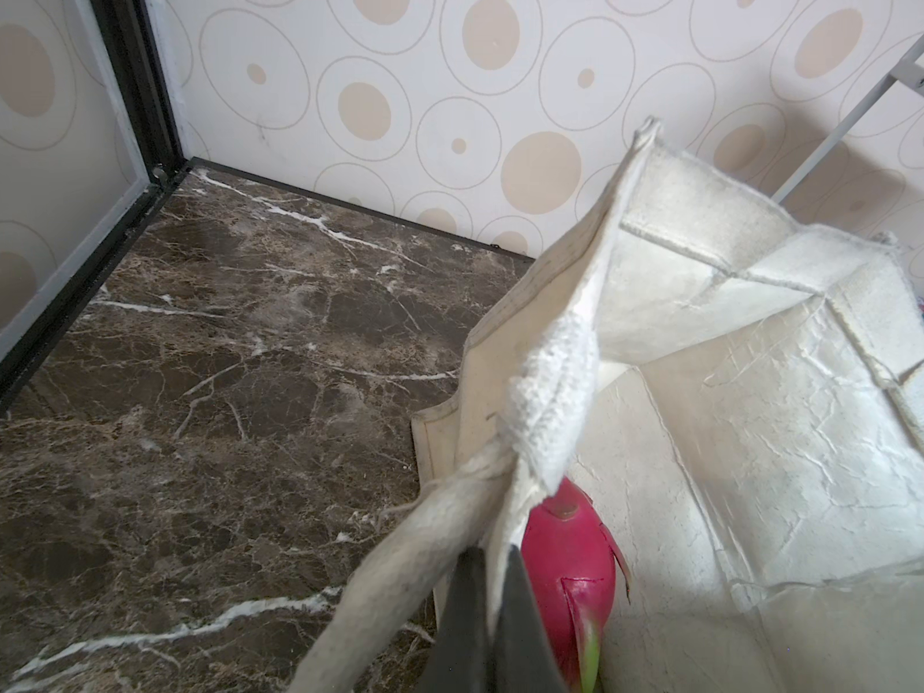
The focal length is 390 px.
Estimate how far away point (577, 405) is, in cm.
8.8
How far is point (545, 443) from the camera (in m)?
0.081
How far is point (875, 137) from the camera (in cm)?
48.0
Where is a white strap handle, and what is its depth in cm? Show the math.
Pixel: (413, 547)
Opposite edges: (373, 548), (427, 594)
Size in pixels = √((427 − 373)² + (594 − 548)²) = 71 px
Physical size ≈ 1.4 cm
Depth = focal length × physical size ÷ size in pixels = 390 × 1.4 ÷ 71 = 7.7 cm
